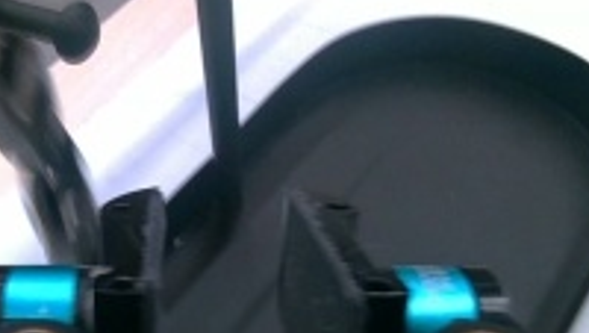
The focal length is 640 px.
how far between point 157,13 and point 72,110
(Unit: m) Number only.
0.099
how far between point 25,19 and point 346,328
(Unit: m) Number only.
0.068
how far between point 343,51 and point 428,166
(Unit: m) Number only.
0.072
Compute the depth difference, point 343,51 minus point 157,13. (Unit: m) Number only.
-0.083
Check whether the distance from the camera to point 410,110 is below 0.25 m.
No.
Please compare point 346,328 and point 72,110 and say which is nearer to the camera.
point 346,328
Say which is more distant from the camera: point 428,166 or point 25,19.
point 428,166
